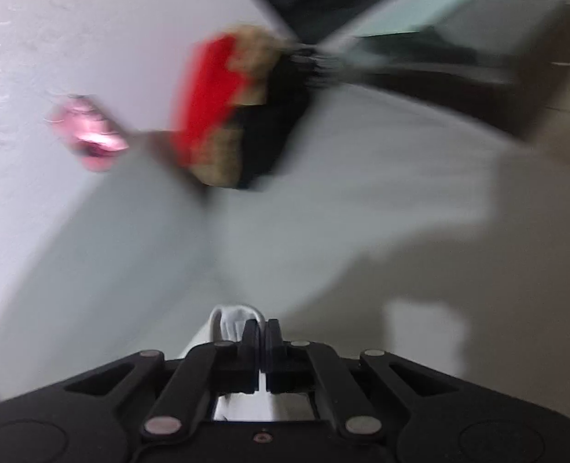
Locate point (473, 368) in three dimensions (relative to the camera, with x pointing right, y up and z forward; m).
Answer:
(0.112, -0.079, 0.167)

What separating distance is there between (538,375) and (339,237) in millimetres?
209

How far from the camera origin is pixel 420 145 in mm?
308

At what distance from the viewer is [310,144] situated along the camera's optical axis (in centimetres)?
41.8

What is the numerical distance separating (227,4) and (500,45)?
0.511 metres

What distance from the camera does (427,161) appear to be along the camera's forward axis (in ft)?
0.949

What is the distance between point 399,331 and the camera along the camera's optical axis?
0.717ft

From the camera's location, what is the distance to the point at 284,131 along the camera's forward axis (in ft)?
1.390

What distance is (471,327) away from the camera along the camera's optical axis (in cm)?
18.3

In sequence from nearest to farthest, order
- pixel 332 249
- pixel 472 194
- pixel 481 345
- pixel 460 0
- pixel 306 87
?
pixel 481 345 < pixel 472 194 < pixel 332 249 < pixel 306 87 < pixel 460 0

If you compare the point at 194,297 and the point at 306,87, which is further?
the point at 194,297

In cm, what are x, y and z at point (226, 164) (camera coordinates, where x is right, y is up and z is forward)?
(-8.0, 9.5, 46.7)

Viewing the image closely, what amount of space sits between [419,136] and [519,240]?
0.160 metres

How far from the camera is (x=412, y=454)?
0.046m

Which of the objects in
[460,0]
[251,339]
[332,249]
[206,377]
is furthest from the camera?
[460,0]

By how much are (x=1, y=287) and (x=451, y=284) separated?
3.115ft

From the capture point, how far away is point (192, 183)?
2.027ft

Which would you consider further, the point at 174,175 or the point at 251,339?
the point at 174,175

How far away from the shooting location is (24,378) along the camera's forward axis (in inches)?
23.59

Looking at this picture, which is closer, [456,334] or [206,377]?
[206,377]

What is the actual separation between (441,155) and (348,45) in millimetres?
541

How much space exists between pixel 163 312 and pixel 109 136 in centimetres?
36.5

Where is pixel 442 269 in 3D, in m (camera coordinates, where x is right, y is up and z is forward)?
(0.111, -0.026, 0.221)
